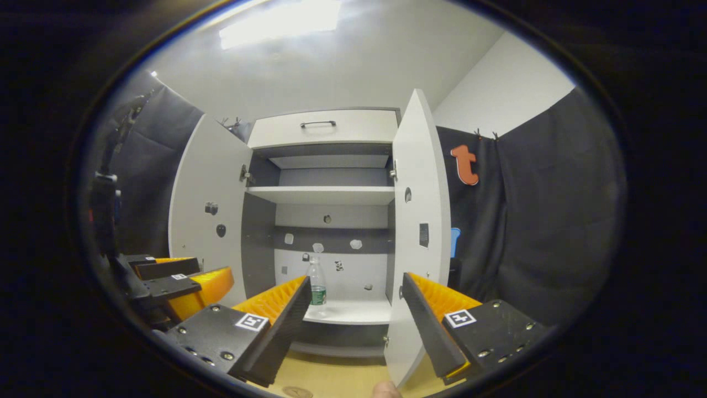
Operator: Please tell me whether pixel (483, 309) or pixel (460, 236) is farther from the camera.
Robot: pixel (460, 236)
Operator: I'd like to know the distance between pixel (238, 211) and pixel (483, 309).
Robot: ~27.3 inches
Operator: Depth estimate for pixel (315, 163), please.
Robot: ~28.1 inches
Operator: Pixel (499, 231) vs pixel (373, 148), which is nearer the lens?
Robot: pixel (373, 148)
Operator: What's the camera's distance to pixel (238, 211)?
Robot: ~21.5 inches
